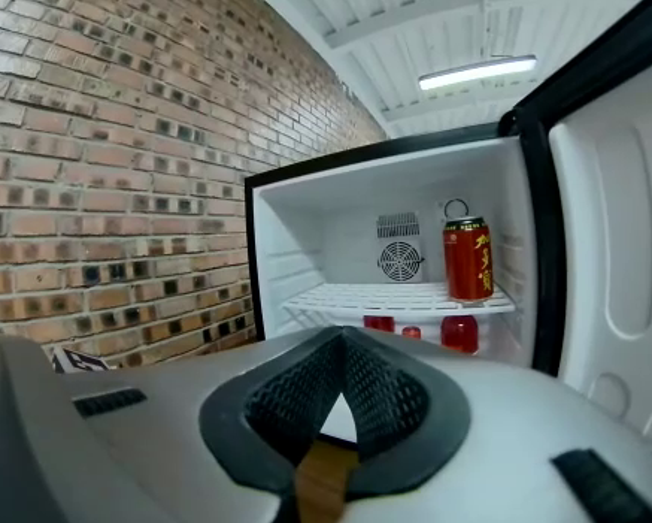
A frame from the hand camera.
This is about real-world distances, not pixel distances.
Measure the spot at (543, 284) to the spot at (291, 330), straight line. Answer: roughly 38.2 centimeters
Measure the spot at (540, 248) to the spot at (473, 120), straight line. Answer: roughly 352.8 centimeters
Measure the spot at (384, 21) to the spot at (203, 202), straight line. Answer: roughly 180.7 centimeters
